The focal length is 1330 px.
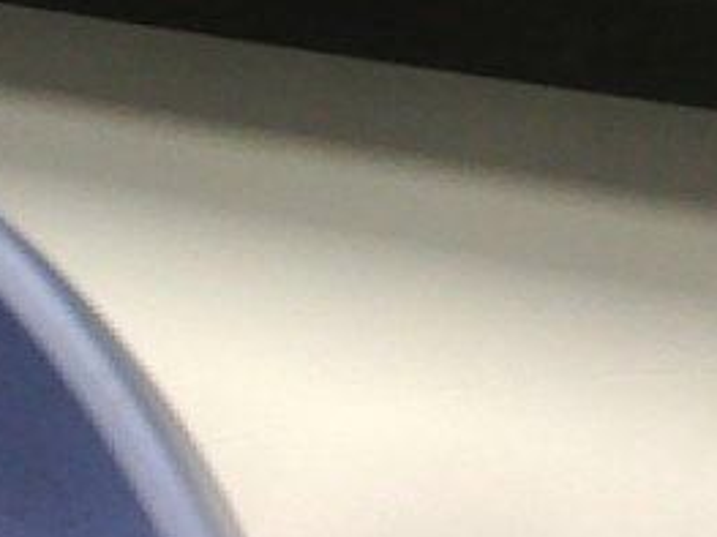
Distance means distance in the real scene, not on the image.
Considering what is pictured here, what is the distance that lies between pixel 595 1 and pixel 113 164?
0.137 meters

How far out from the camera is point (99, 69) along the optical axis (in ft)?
1.099

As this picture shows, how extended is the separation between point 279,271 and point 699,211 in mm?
102

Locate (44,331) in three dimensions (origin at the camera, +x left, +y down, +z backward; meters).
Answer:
(0.026, 0.005, -0.111)

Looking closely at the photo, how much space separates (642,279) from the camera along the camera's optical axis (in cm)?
32.0

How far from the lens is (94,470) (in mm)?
126

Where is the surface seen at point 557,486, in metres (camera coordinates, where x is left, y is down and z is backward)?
(-0.049, 0.054, -0.331)

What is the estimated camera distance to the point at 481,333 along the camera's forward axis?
1.079ft

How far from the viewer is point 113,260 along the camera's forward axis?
1.126ft

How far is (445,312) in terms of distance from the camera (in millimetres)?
330

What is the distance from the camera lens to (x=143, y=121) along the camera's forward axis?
33.5 centimetres

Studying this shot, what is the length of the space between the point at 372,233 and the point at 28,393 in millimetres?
208

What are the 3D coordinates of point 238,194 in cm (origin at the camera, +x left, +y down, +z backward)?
(3.0, -1.8, -33.5)

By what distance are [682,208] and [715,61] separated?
0.229ft

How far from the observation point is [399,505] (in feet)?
1.112

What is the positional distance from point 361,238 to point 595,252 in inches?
2.23

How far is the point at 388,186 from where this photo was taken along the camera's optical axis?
0.327 metres

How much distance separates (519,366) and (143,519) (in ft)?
0.693
